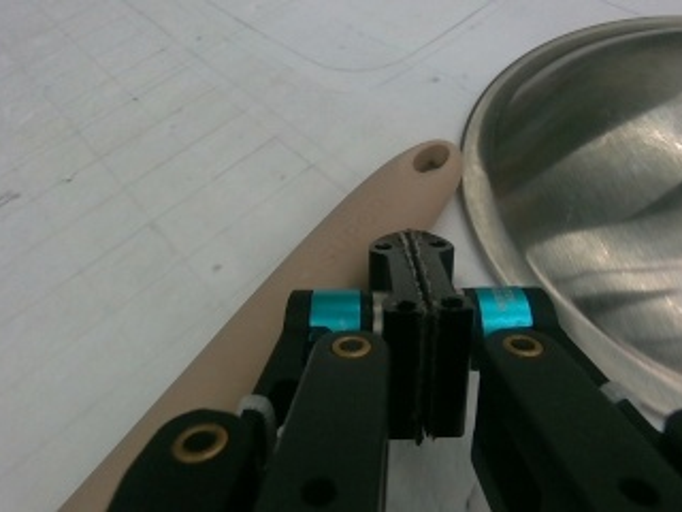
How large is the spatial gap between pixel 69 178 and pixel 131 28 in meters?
0.09

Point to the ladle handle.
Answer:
(307, 261)

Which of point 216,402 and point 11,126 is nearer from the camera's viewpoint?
point 216,402

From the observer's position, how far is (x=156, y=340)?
4.75 inches

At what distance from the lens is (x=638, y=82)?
141 mm

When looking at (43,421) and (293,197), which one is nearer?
(43,421)

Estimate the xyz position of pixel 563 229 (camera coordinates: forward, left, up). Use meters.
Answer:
(0.118, -0.058, 0.007)

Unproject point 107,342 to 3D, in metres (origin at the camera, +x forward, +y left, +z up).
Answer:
(0.122, 0.060, -0.022)

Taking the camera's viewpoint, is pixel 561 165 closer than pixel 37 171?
Yes

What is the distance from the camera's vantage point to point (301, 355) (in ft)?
0.24

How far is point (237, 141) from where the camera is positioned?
157 mm

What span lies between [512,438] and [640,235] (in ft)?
0.26

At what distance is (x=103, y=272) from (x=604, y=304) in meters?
0.13

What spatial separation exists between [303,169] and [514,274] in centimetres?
7.1

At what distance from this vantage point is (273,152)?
0.499 feet

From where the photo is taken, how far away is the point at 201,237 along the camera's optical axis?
0.448 feet

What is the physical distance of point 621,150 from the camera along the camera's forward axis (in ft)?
0.42

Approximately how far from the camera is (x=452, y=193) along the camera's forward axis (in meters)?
0.13
